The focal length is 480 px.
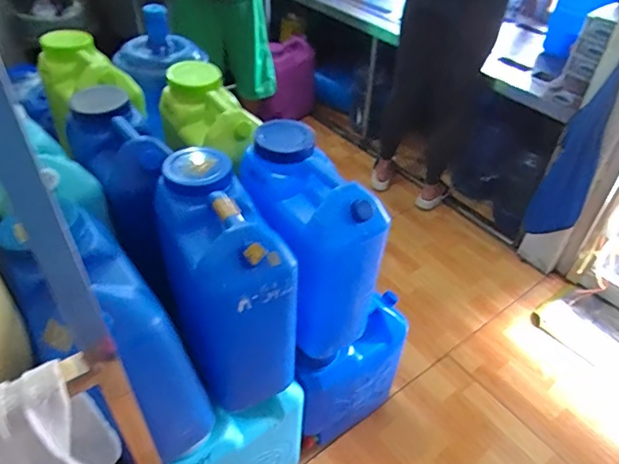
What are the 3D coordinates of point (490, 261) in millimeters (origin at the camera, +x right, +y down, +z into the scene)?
(775, 127, 2020)

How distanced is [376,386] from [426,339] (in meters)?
0.493

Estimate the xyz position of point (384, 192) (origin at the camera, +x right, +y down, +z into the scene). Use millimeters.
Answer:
(371, -193, 2337)

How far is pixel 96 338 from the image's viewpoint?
654mm

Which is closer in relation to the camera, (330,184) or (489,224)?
(330,184)

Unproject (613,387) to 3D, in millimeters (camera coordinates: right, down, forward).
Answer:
(1037, 532, 1609)

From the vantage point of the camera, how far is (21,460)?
0.515 meters

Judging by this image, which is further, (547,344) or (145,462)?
(547,344)

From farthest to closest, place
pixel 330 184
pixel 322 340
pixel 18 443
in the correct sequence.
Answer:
pixel 322 340 > pixel 330 184 > pixel 18 443

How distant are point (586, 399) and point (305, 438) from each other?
0.999 m

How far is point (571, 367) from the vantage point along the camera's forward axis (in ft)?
5.472

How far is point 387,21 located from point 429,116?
68.5cm

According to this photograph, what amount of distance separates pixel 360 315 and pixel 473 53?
1431mm

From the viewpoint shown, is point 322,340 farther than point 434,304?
No

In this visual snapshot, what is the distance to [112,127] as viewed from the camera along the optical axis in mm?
1009

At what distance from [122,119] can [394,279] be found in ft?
4.264

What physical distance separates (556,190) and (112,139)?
1.570 metres

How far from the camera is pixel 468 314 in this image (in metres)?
1.822

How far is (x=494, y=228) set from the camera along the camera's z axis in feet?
7.977

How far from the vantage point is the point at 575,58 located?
1.796m

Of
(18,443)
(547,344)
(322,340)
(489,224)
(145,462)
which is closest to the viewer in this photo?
(18,443)

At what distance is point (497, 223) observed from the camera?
2469 mm

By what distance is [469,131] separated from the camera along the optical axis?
222.7cm
